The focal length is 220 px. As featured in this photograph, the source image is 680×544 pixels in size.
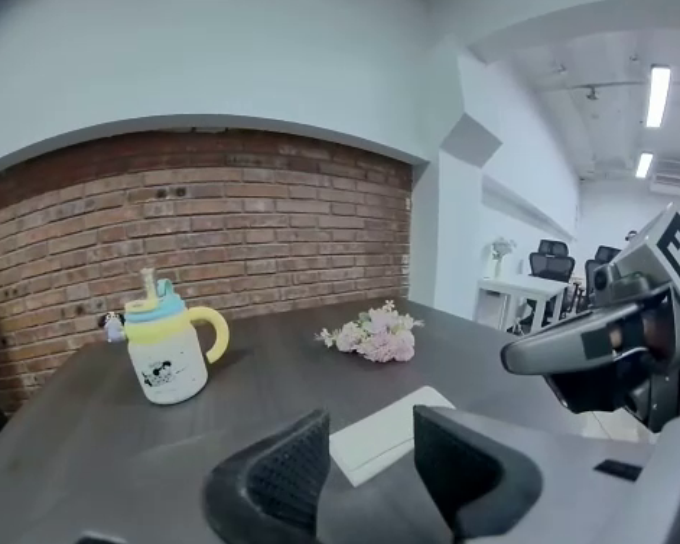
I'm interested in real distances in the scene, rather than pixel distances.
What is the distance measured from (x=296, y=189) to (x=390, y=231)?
1.650 ft

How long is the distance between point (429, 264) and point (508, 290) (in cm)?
73.7

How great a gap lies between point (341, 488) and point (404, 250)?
111.7 cm

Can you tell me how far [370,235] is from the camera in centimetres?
105.1

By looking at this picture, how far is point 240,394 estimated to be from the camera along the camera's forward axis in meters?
0.312

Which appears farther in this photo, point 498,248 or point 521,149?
point 521,149

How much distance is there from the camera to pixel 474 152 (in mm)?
1004

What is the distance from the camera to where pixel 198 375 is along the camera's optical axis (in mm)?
318

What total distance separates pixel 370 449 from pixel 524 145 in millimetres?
2737

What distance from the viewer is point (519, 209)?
178.3 centimetres

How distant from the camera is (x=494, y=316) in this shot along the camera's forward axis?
1.714 meters

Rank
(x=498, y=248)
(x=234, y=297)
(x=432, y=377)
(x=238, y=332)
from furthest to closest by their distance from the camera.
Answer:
1. (x=498, y=248)
2. (x=234, y=297)
3. (x=238, y=332)
4. (x=432, y=377)

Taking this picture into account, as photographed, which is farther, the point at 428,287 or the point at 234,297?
the point at 428,287

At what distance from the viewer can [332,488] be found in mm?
155

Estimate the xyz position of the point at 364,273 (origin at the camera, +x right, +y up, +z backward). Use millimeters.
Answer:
(118, -6, -1057)

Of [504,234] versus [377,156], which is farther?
[504,234]

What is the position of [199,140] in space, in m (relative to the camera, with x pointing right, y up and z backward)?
(-0.512, 0.486, -0.694)

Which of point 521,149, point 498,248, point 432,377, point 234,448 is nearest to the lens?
point 234,448

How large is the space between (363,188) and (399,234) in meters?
0.307

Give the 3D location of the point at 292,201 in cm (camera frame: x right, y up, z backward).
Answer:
(-19.2, 28.5, -87.4)

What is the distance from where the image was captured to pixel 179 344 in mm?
296

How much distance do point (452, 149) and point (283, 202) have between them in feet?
2.835

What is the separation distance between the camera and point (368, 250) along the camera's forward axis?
1.054 meters
